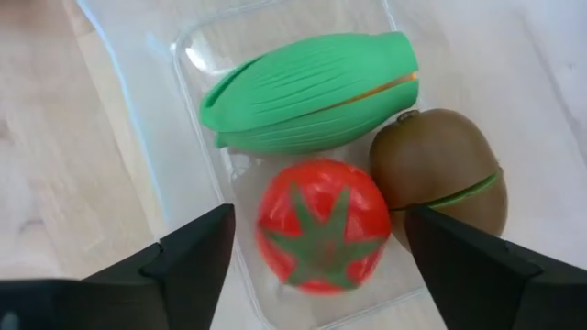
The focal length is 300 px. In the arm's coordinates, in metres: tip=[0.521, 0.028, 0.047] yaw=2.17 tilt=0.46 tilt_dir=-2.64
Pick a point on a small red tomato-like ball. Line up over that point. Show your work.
Small red tomato-like ball: at (323, 233)
Where the gripper would land: (323, 219)
Error right in the picture ≈ -0.001 m
Error up in the picture ≈ -0.004 m
Picture right, in the arm's axes = (cos(yaw), sin(yaw)) = (cos(2.17), sin(2.17)) = (-0.564, 0.826)
Picture up, in the arm's axes = (-sin(yaw), cos(yaw)) = (-0.826, -0.564)
Move = error right × picture right + error up × picture up = -0.001 × (-0.564, 0.826) + (-0.004) × (-0.826, -0.564) = (0.004, 0.001) m
New position = tip + move = (0.521, 0.028) + (0.004, 0.001) = (0.525, 0.029) m
Distance to move = √(0.004² + 0.001²) = 0.004 m
Already lined up (within 0.02 m)? 0.004 < 0.02, so yes
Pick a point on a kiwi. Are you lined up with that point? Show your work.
Kiwi: at (435, 164)
Where the gripper would land: (323, 219)
Error right in the picture ≈ 0.042 m
Error up in the picture ≈ 0.020 m
Picture right, in the arm's axes = (cos(yaw), sin(yaw)) = (cos(2.17), sin(2.17)) = (-0.564, 0.826)
Picture up, in the arm's axes = (-sin(yaw), cos(yaw)) = (-0.826, -0.564)
Move = error right × picture right + error up × picture up = 0.042 × (-0.564, 0.826) + 0.020 × (-0.826, -0.564) = (-0.040, 0.023) m
New position = tip + move = (0.521, 0.028) + (-0.040, 0.023) = (0.481, 0.051) m
Distance to move = √((-0.040)² + 0.023²) = 0.046 m
Lined up (within 0.02 m)? 0.046 ≥ 0.02, so no
